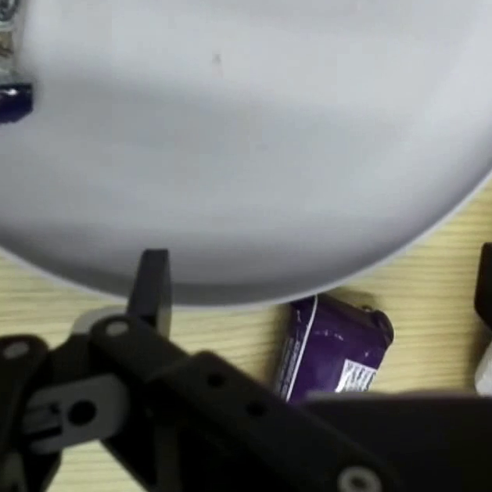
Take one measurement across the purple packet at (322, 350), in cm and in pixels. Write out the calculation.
Physical size ≈ 3.9 cm
Edges: (284, 344), (381, 361)
Size in pixels = √((381 - 284)² + (361 - 344)²) = 98 px
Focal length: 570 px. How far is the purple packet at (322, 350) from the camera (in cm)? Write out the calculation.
Depth = focal length · physical size / size in pixels = 570 · 3.9 / 98 = 22.7 cm
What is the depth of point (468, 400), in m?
0.093
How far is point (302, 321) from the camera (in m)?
0.226
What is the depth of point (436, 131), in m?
0.223
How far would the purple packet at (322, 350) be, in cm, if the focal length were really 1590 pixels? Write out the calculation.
Depth = focal length · physical size / size in pixels = 1590 · 3.9 / 98 = 63.3 cm
